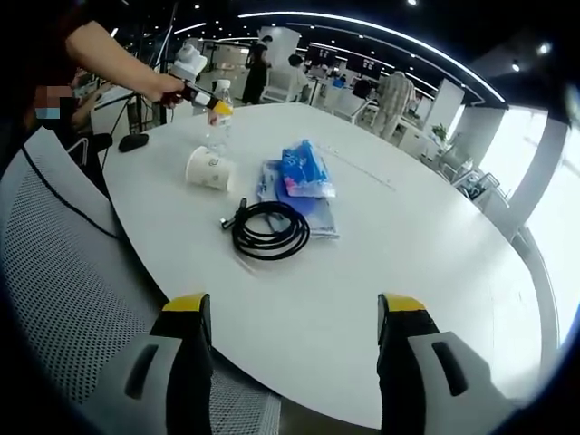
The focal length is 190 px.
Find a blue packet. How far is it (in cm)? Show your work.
Position in the image: (302, 172)
Edges: (283, 183), (324, 165)
Span in the image = √((324 - 283)² + (183 - 165)²) = 45 px
Physical span ≈ 8.8 cm
Distance from the camera = focal length · physical span / span in the image = 190 · 8.8 / 45 = 37.2 cm
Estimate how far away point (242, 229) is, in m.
0.260
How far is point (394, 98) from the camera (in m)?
1.959
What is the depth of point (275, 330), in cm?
18.8
